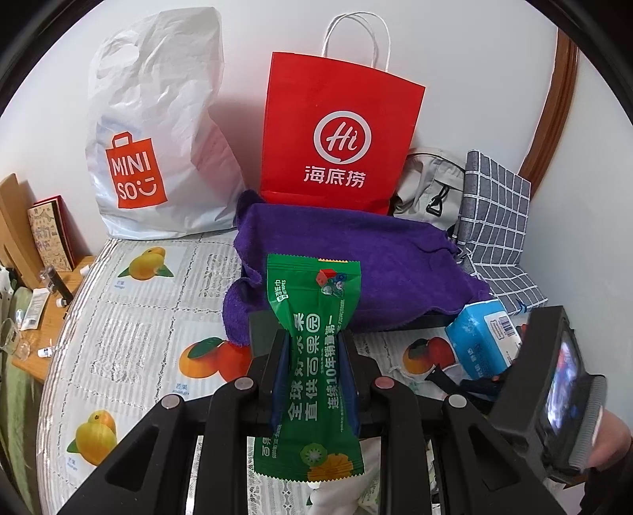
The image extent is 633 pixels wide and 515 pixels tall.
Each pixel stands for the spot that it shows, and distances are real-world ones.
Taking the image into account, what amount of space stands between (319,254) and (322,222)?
6.2 centimetres

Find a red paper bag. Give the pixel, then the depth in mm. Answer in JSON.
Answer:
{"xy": [340, 139], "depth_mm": 311}

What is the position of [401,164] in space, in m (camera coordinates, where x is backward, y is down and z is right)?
(-0.349, -0.180, 0.145)

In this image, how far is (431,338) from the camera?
0.285 m

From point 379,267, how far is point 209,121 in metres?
0.309

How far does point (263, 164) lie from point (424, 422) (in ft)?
1.193

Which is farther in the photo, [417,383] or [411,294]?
[411,294]

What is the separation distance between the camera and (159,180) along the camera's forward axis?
0.233 metres

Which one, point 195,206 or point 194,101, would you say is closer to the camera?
point 194,101

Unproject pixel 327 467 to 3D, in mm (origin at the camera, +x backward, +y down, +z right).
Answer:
(-84, 86, 7)

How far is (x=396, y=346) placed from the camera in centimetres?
26.9

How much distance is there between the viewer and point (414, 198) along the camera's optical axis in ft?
1.368

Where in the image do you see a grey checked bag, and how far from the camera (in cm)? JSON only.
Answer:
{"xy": [495, 222], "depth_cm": 36.9}

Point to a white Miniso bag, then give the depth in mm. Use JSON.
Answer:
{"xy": [158, 139], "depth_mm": 195}

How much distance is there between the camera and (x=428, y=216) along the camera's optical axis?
41.4 centimetres

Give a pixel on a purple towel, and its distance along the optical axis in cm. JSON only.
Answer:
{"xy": [395, 267], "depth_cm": 36.3}

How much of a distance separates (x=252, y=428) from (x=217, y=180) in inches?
12.05

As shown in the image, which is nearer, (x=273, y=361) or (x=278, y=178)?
(x=273, y=361)

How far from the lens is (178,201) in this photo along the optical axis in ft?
0.874

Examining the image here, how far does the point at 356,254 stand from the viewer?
1.206 ft

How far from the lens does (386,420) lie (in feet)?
0.203
